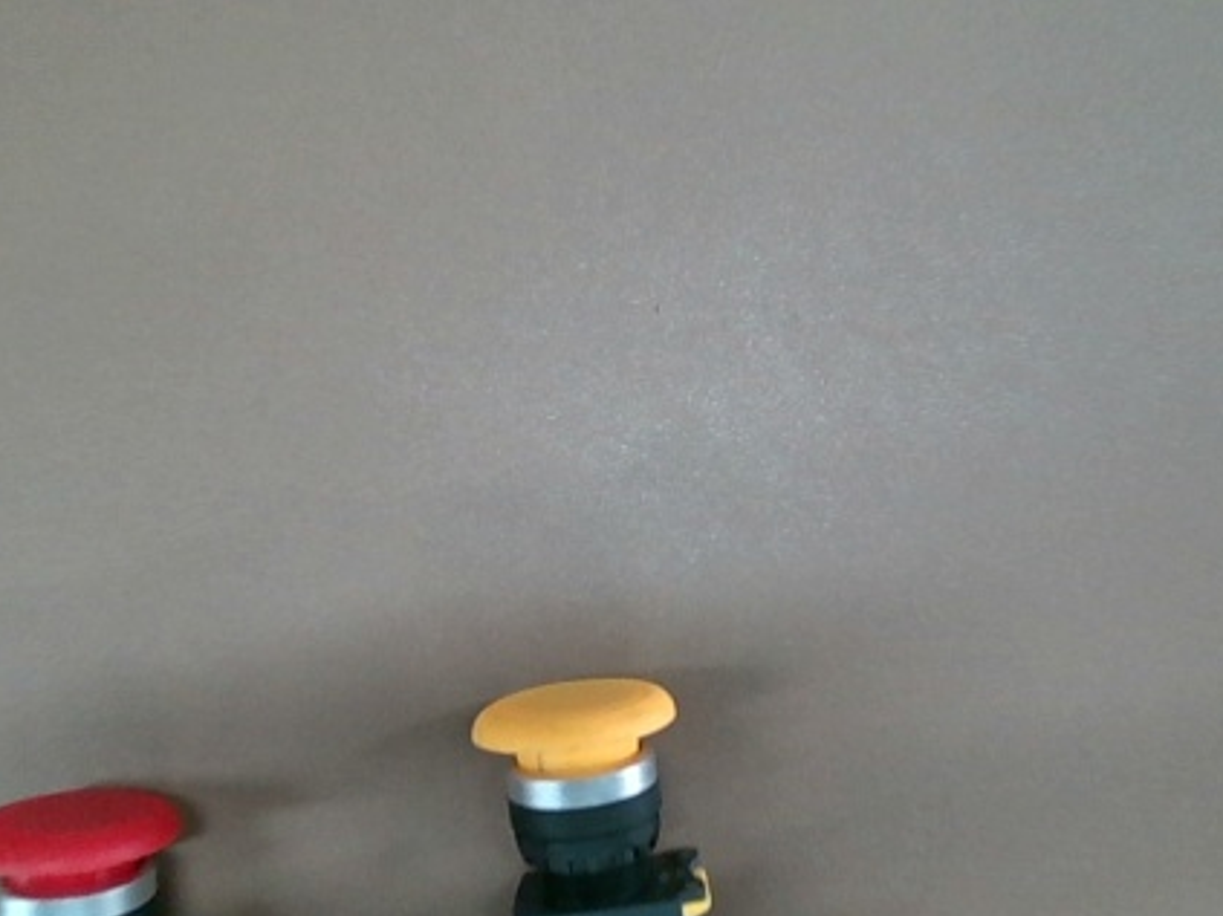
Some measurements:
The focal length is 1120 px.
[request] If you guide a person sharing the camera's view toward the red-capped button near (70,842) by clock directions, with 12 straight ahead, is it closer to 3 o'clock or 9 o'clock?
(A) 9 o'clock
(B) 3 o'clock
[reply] A
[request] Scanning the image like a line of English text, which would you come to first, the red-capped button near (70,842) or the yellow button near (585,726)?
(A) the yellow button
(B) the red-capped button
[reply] B
